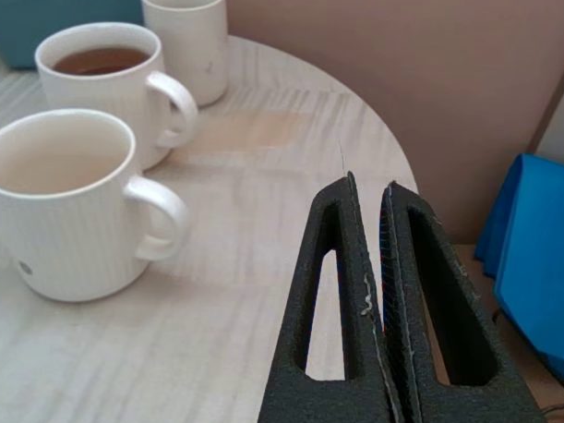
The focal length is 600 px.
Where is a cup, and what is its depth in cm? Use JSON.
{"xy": [69, 207], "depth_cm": 31.7}
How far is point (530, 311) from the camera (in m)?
0.66
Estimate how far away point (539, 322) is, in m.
0.66
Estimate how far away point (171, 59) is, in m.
0.51
